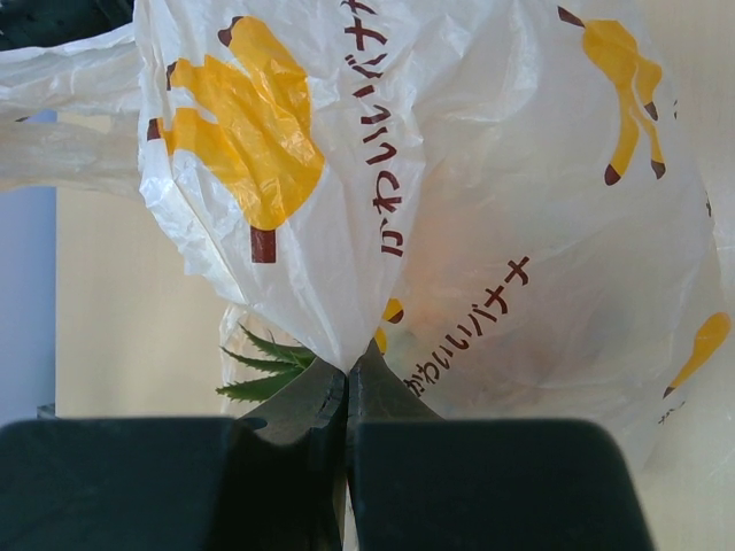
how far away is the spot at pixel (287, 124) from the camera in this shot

Estimated at 106 millimeters.

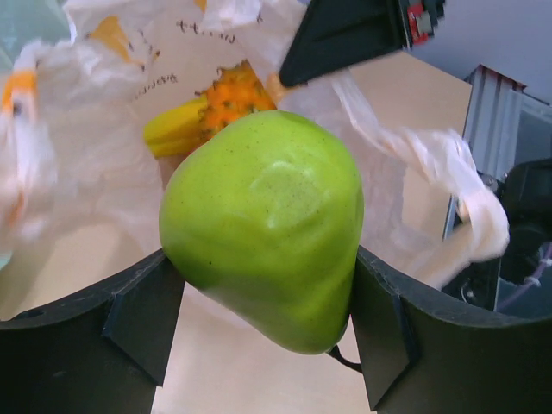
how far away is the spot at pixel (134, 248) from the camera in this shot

Estimated at 371 millimeters.

